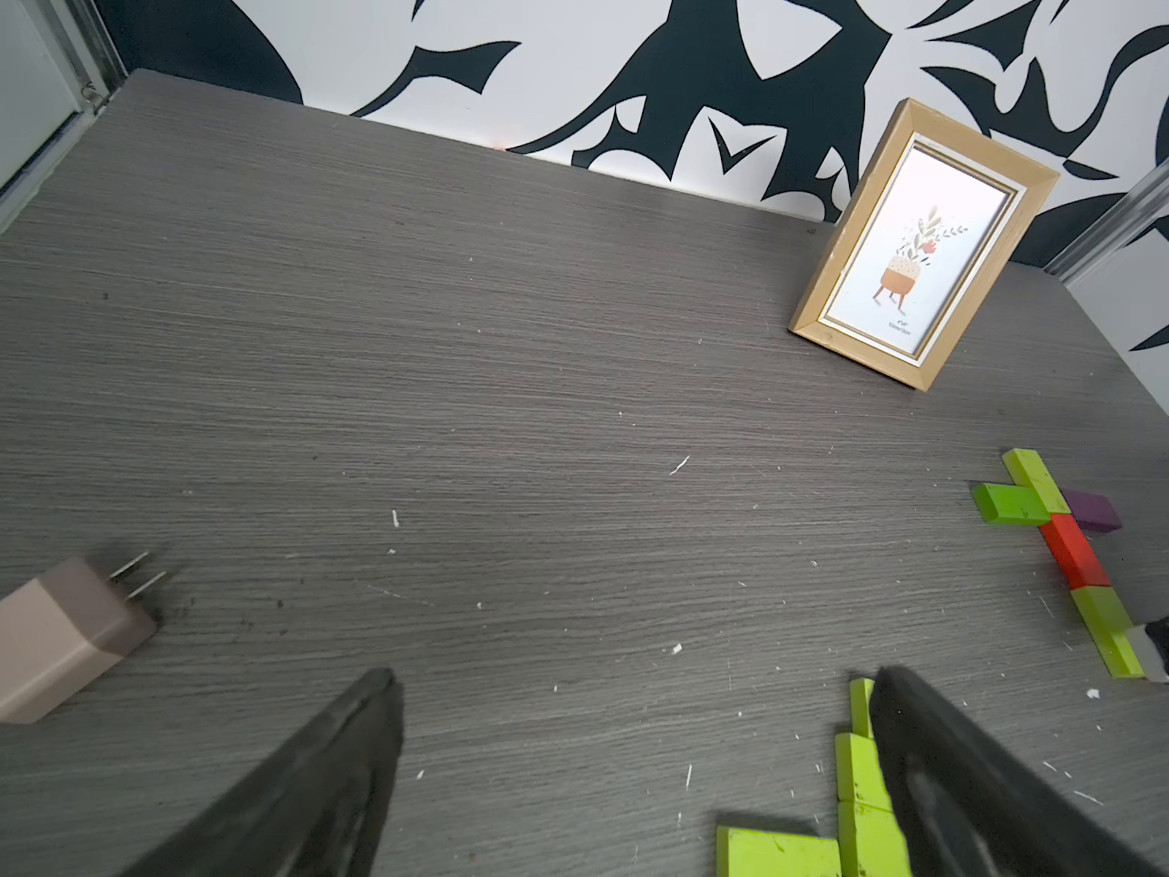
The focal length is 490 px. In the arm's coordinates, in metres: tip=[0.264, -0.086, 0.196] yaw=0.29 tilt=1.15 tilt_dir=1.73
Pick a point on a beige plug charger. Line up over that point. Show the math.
Beige plug charger: at (62, 628)
Where the gripper would land: (522, 773)
Offset right in the image ≈ -0.189 m
Offset up in the image ≈ 0.040 m
Image right, in the arm's axes = (cos(yaw), sin(yaw)) = (cos(0.29), sin(0.29)) = (0.958, 0.286)
Image up, in the arm's axes = (-sin(yaw), cos(yaw)) = (-0.286, 0.958)
Move = offset right · image right + offset up · image up = -0.189 · (0.958, 0.286) + 0.040 · (-0.286, 0.958) = (-0.193, -0.016) m
Target = tip + move = (0.264, -0.086) + (-0.193, -0.016) = (0.071, -0.102) m
Distance to move = √((-0.193)² + (-0.016)²) = 0.194 m
Lined up to begin with (within 0.02 m)? 0.194 ≥ 0.02, so no
